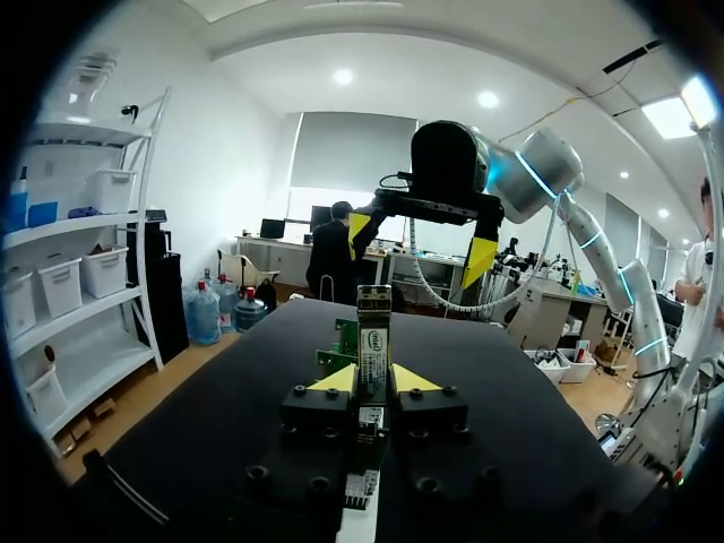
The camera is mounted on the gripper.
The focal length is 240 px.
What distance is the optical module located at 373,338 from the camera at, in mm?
115 millimeters
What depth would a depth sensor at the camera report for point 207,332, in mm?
1473 millimeters
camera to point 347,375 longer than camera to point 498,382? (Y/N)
N
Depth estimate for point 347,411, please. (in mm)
72 millimeters
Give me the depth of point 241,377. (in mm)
324 millimeters
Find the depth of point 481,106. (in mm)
1971 millimeters
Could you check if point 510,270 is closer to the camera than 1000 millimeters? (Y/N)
N
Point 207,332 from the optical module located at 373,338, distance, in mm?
1903 millimeters
